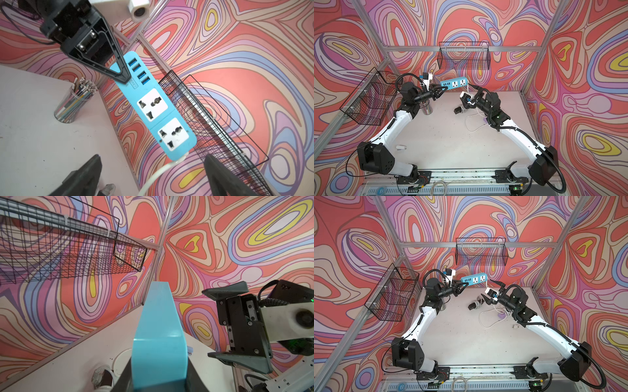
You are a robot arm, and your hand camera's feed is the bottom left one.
**For this photo, is the point at column 287, row 362 or the point at column 218, row 298 closer to the camera?**
The point at column 218, row 298.

**For this photo, is the point at column 215, row 229 or the point at column 188, row 307 closer to the camera?**
The point at column 215, row 229.

**For this photo, is the point at column 263, row 278 or the point at column 157, row 232 closer to the camera?**
The point at column 263, row 278.

**From the camera, how far is the point at column 148, row 250?**
72.8 centimetres.

